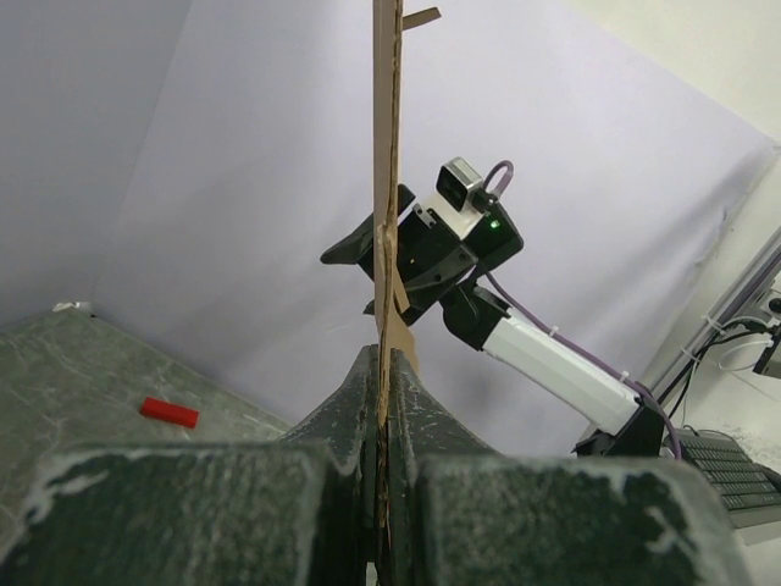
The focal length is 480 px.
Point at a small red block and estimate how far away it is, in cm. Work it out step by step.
Position in the image: (159, 409)
Edge pixels: (141, 405), (197, 420)
Span in the image = √((197 - 141)² + (420 - 405)²) = 58 px
True span ≈ 8.8 cm
Distance from the camera = focal length × true span / span in the image = 480 × 8.8 / 58 = 72.8 cm
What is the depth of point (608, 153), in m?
0.782
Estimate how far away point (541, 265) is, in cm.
84.0
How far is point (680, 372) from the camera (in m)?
0.826
